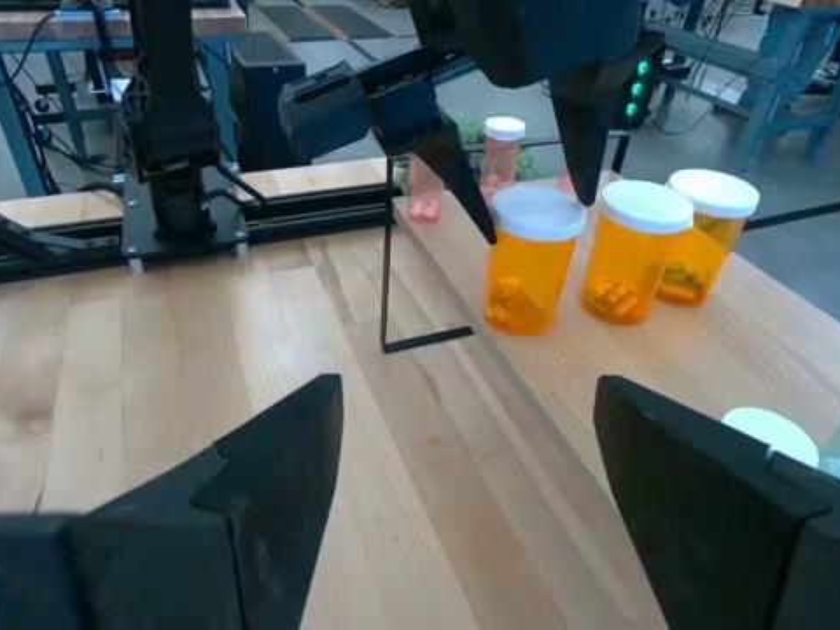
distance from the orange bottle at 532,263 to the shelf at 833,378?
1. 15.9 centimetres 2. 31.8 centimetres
1
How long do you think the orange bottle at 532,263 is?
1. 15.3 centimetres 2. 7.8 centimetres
2
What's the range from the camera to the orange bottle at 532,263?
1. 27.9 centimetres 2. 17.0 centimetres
1
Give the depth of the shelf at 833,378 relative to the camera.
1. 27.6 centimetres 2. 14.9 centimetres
1
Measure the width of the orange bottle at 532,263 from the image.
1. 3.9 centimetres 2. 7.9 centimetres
1
